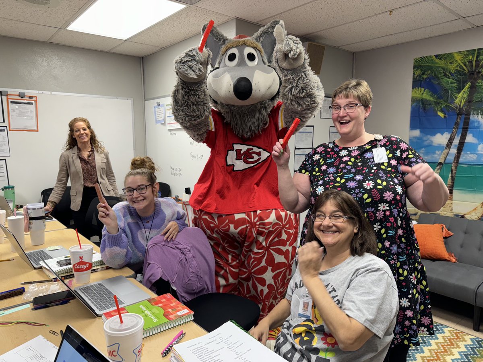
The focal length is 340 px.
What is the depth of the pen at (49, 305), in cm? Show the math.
Opposite edges: (32, 307), (68, 302)
Actual span across the view ≈ 13.1 cm
Apparent span = √((68 - 32)² + (307 - 302)²) = 36 px
Distance from the camera = focal length × actual span / apparent span = 340 × 13.1 / 36 = 123.7 cm
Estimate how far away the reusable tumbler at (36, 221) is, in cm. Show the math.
Opposite edges: (34, 203), (39, 245)
Actual span across the view ≈ 24.2 cm
Apparent span = √((39 - 34)² + (245 - 203)²) = 42 px
Distance from the camera = focal length × actual span / apparent span = 340 × 24.2 / 42 = 195.9 cm
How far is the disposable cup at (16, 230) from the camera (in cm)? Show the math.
Opposite edges: (12, 215), (14, 251)
Actual span across the view ≈ 18.7 cm
Apparent span = √((14 - 12)² + (251 - 215)²) = 36 px
Distance from the camera = focal length × actual span / apparent span = 340 × 18.7 / 36 = 176.6 cm
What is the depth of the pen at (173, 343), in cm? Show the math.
Opposite edges: (184, 331), (161, 356)
Actual span across the view ≈ 9.8 cm
Apparent span = √((184 - 161)² + (356 - 331)²) = 34 px
Distance from the camera = focal length × actual span / apparent span = 340 × 9.8 / 34 = 98.0 cm
